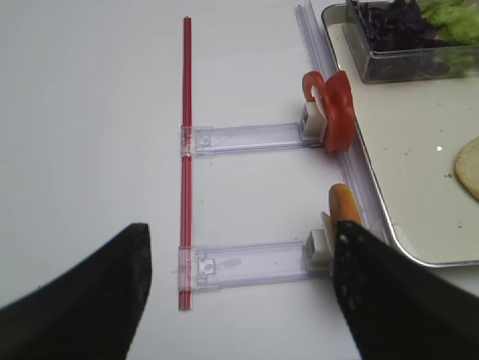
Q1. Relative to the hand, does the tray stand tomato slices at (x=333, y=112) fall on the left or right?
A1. I'm going with right.

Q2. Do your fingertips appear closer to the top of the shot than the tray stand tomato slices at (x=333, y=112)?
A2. No.

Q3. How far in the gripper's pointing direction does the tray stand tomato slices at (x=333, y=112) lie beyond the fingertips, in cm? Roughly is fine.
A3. 24 cm.

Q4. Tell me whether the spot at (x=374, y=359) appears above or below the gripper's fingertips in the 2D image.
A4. In the 2D image, the spot at (x=374, y=359) is below the gripper's fingertips.

